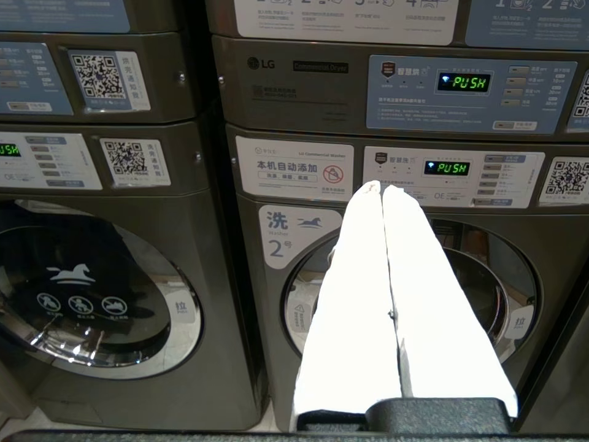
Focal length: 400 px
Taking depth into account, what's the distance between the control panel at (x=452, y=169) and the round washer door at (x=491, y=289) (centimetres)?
I'd say 30.7 cm.
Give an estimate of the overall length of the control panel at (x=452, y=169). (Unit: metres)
I'd put the control panel at (x=452, y=169) at 0.280 m.
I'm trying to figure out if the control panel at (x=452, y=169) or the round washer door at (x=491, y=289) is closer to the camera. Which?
The control panel is closest.
